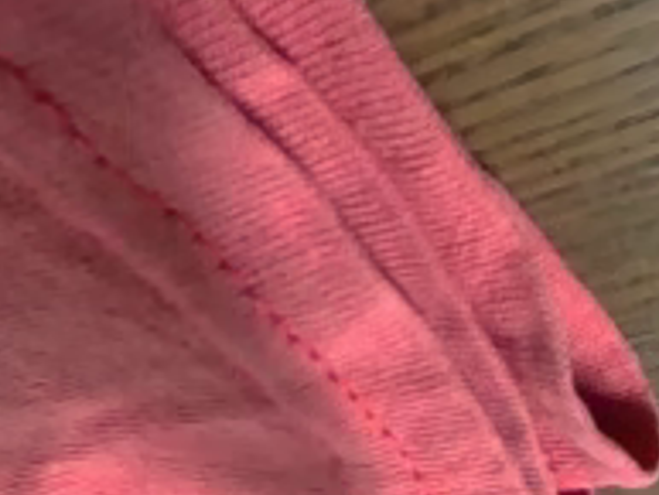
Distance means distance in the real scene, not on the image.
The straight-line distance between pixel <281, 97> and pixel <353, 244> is 13 millimetres.
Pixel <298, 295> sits 81 millimetres from the camera.
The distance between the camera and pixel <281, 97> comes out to 72 millimetres.
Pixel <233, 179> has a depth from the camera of 75 millimetres.
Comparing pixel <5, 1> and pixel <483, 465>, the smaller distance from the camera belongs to pixel <5, 1>.
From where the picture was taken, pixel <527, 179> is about 83 millimetres away.
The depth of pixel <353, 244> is 79 millimetres.
